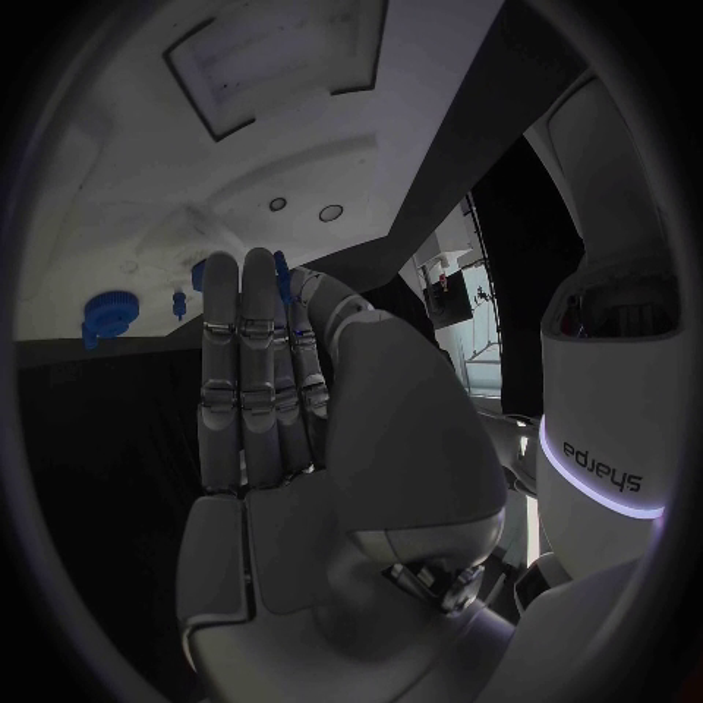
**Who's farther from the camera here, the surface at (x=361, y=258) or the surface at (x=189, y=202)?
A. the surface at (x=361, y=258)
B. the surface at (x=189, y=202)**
A

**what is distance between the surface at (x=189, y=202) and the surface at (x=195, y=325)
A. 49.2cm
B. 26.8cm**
B

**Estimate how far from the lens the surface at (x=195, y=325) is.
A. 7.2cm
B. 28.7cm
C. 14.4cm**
B

